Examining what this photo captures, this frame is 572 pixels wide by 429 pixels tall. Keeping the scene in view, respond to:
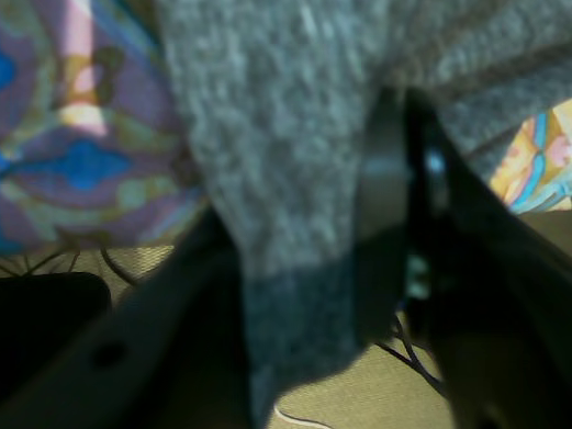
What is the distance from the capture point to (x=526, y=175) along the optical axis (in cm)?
20.2

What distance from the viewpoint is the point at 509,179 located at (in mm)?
201

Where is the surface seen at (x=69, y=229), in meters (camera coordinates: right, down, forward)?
(-0.054, 0.003, 0.162)

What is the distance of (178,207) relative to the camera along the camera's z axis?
0.168 metres

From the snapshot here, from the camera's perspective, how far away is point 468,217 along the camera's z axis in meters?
0.085

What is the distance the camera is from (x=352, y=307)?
103 millimetres

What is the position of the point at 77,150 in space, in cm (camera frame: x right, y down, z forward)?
(-5.0, -1.6, 15.4)

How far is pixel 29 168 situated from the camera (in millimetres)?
152

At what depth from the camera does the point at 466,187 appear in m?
0.091

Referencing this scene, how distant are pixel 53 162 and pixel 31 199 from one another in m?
0.010

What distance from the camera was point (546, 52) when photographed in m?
0.159

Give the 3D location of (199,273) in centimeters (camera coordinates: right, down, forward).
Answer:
(-1.1, 0.8, 8.6)

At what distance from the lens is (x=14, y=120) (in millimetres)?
147
